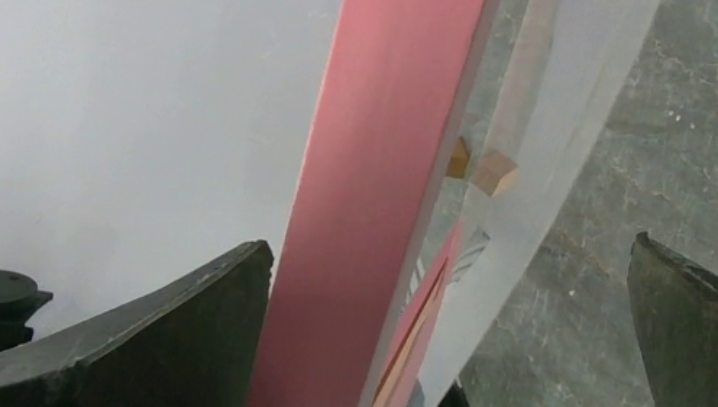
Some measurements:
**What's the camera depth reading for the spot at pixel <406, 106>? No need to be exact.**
11 centimetres.

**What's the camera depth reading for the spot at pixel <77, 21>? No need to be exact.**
73 centimetres.

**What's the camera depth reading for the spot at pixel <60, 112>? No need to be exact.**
78 centimetres.

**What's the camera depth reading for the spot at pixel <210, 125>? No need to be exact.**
80 centimetres.

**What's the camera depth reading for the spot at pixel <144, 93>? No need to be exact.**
77 centimetres.

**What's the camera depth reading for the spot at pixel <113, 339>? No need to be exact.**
9 centimetres.

